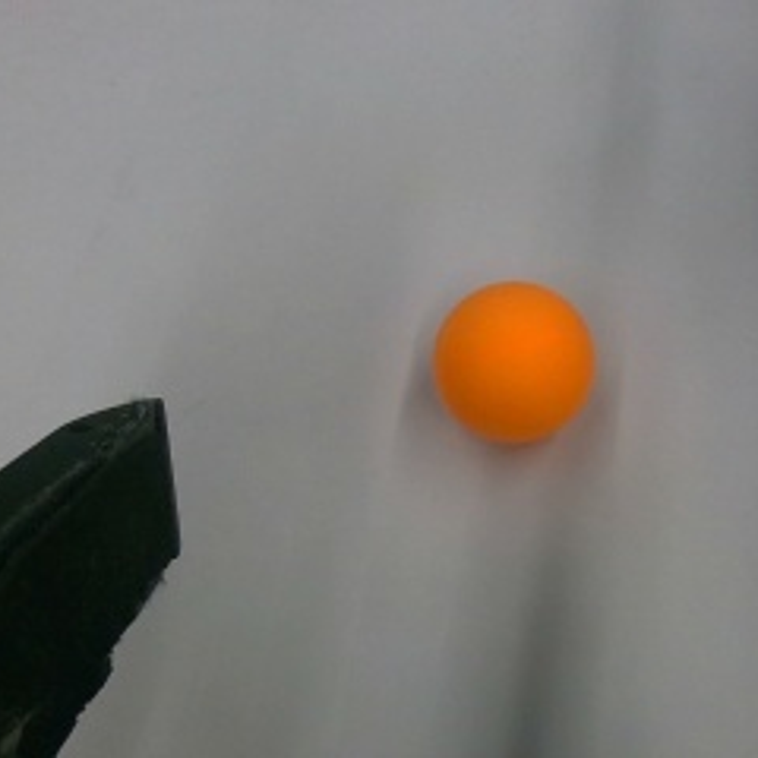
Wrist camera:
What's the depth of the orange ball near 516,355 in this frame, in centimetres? approximately 15.5 centimetres
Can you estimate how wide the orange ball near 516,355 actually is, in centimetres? approximately 3.8 centimetres
